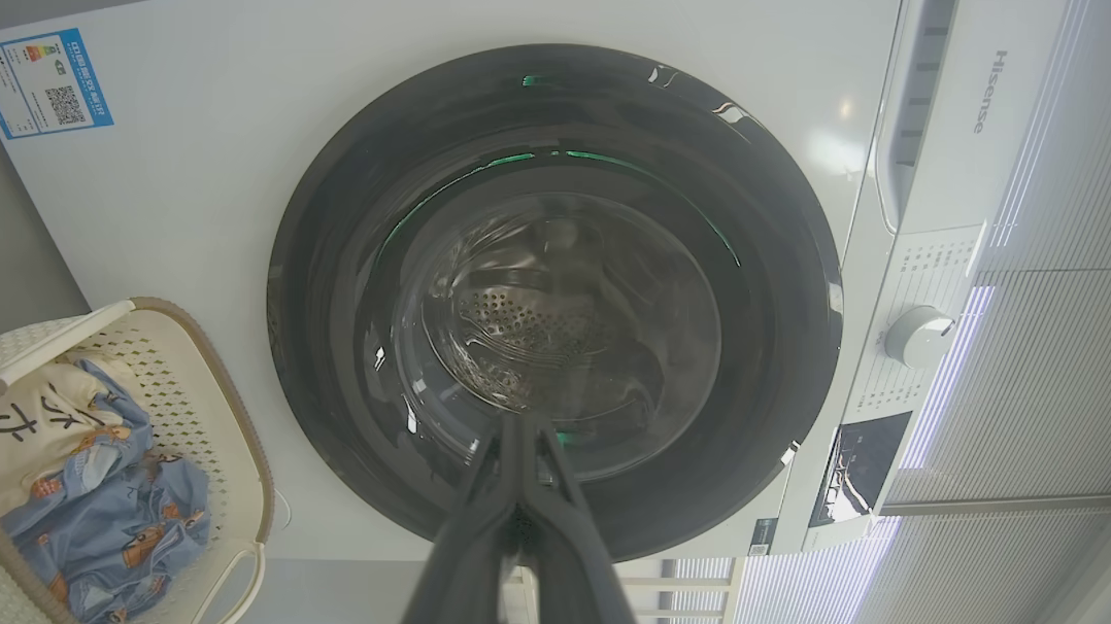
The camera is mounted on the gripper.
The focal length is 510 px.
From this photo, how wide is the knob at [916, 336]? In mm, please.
52 mm

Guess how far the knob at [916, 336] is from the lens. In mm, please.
436 mm

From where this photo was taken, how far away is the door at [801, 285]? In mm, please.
389 mm

